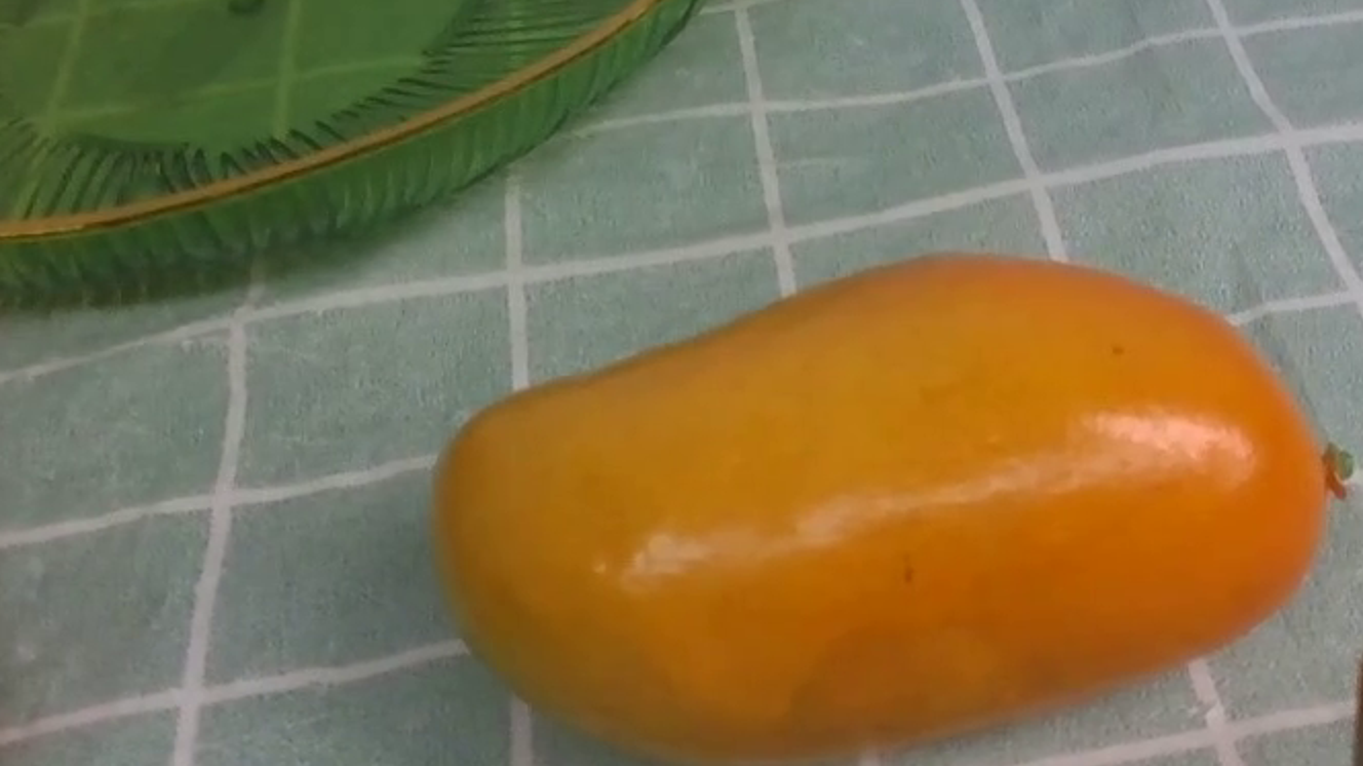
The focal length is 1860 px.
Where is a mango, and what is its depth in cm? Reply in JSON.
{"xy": [842, 532], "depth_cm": 22.7}
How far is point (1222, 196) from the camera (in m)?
0.335
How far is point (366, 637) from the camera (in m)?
0.278
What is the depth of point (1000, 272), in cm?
25.2
